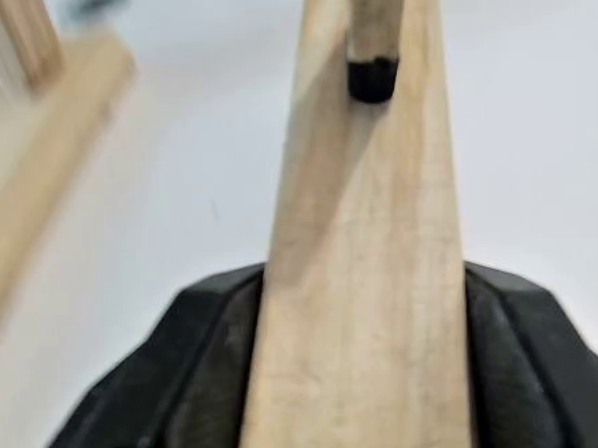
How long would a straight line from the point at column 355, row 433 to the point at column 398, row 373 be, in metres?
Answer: That's roughly 0.013m.
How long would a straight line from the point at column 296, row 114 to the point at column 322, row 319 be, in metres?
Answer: That's roughly 0.052m.
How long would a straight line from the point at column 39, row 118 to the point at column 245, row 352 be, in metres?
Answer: That's roughly 0.203m.
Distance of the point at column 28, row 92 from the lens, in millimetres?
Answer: Estimated at 239mm.
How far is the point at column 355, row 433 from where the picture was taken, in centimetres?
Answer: The camera is 6.7cm from the point at column 355, row 433.
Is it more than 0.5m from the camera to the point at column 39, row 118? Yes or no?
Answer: no
